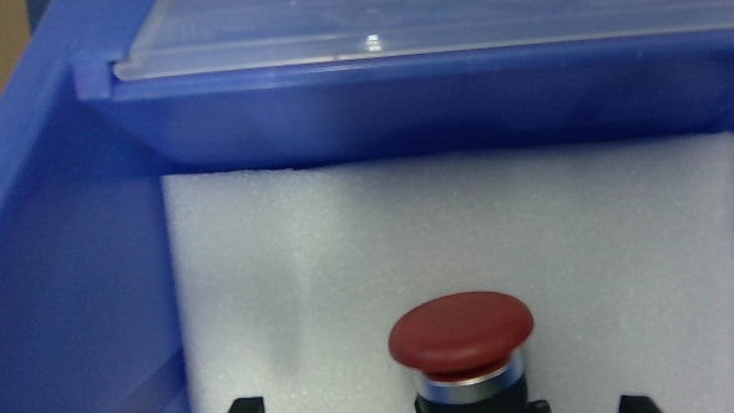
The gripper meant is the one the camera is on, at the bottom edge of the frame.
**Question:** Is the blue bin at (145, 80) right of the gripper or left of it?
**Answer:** left

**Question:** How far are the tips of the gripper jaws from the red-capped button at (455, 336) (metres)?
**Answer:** 0.031

